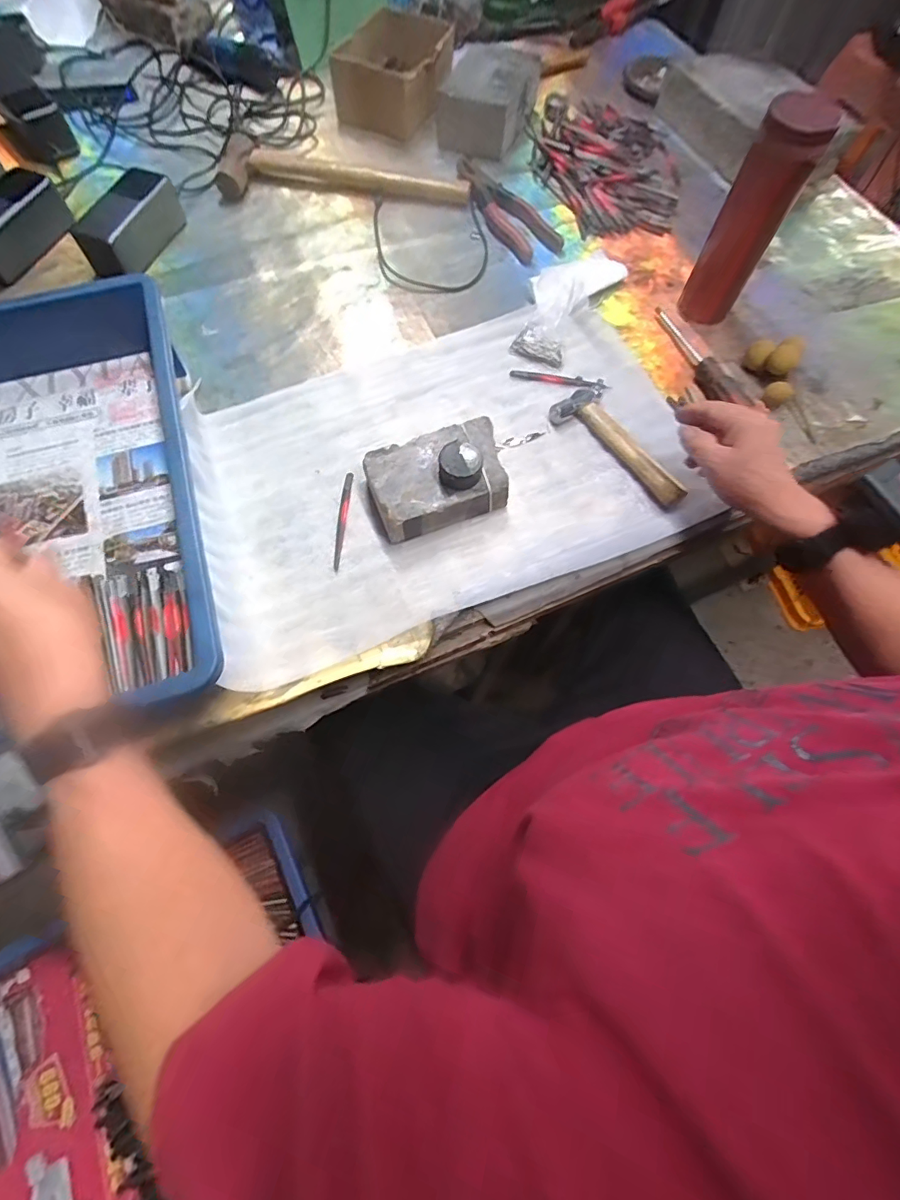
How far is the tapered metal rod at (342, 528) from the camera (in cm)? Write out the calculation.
Edges: (350, 472), (334, 571)
Real size across the view: about 9.5 cm
Size in pixels = sqrt((350 - 334)^2 + (571 - 472)^2) = 100 px
Focal length: about 500 px
Distance from the camera = focal length * real size / size in pixels = 500 * 9.5 / 100 = 47.5 cm
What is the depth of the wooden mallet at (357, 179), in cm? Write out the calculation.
Edges: (215, 177), (468, 184)
Real size across the view: about 32.1 cm
Size in pixels = sqrt((468 - 215)^2 + (184 - 177)^2) = 253 px
Distance from the camera = focal length * real size / size in pixels = 500 * 32.1 / 253 = 63.4 cm
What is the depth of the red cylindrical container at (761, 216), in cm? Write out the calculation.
Edges: (816, 91), (700, 324)
Real size across the view: about 26.1 cm
Size in pixels = sqrt((816 - 700)^2 + (324 - 91)^2) = 260 px
Distance from the camera = focal length * real size / size in pixels = 500 * 26.1 / 260 = 50.2 cm
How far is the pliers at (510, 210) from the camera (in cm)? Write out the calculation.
Edges: (461, 158), (558, 255)
Real size across the view: about 18.1 cm
Size in pixels = sqrt((558 - 461)^2 + (255 - 158)^2) = 137 px
Distance from the camera = focal length * real size / size in pixels = 500 * 18.1 / 137 = 66.1 cm
